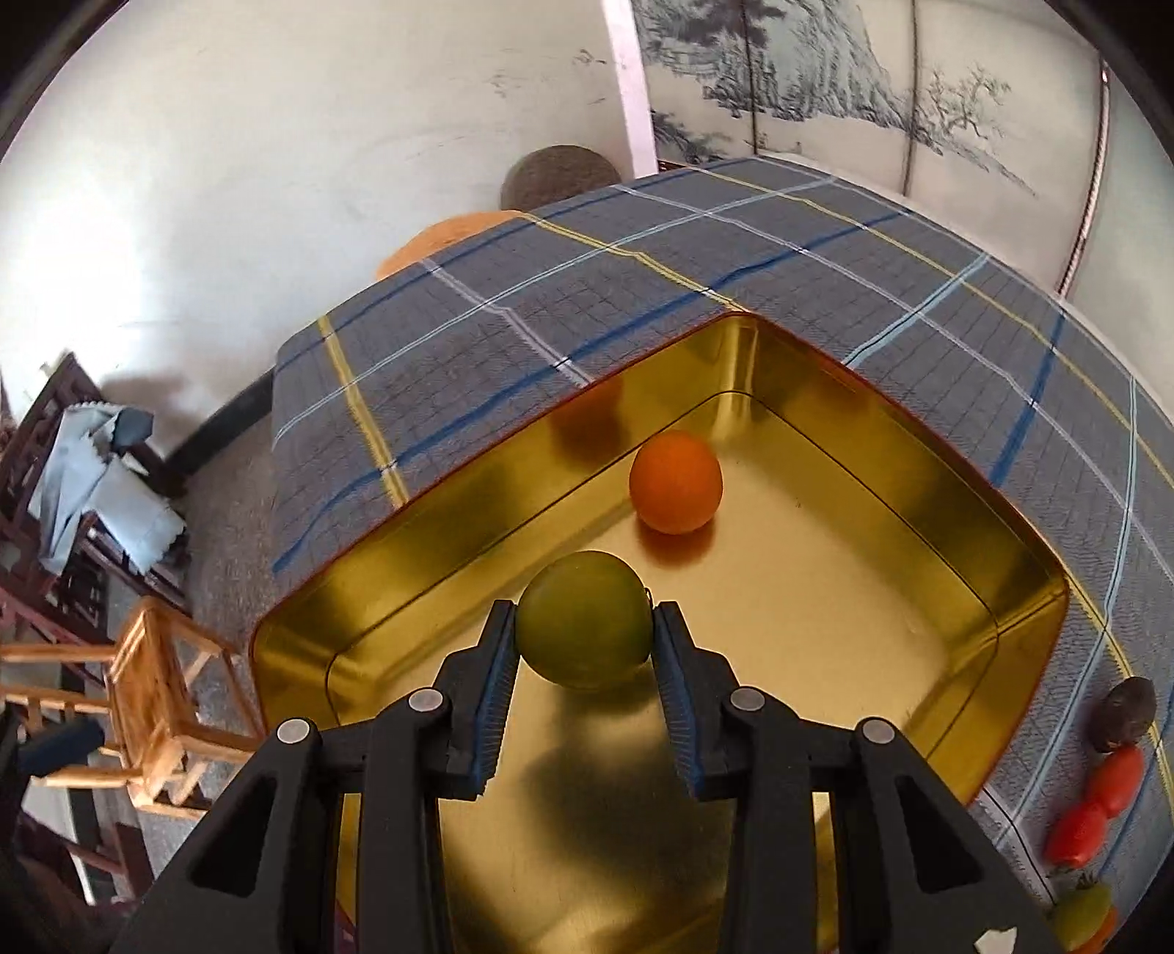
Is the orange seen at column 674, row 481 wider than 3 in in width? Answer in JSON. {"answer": false}
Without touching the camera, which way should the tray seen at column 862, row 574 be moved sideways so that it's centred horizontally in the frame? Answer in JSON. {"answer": "left"}
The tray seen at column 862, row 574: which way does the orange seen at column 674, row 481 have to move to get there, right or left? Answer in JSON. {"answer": "right"}
